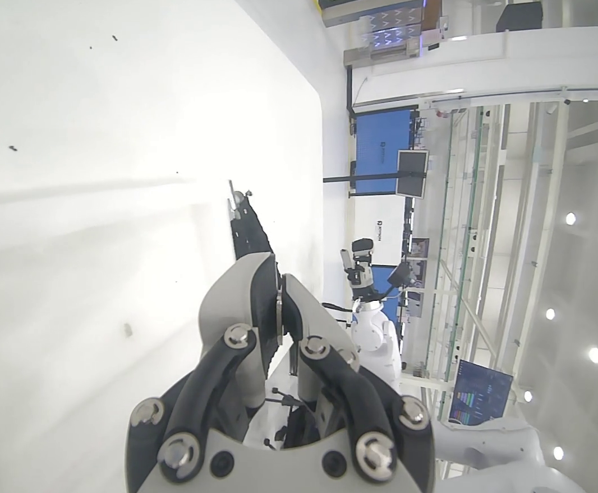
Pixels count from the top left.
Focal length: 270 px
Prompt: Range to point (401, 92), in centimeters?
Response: 414.9cm

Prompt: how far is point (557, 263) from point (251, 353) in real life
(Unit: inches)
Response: 215.4in

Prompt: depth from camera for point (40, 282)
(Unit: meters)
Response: 0.145m

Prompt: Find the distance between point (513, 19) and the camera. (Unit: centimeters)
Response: 346.7cm

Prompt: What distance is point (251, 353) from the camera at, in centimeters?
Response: 8.5cm

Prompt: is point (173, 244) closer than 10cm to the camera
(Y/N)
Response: N

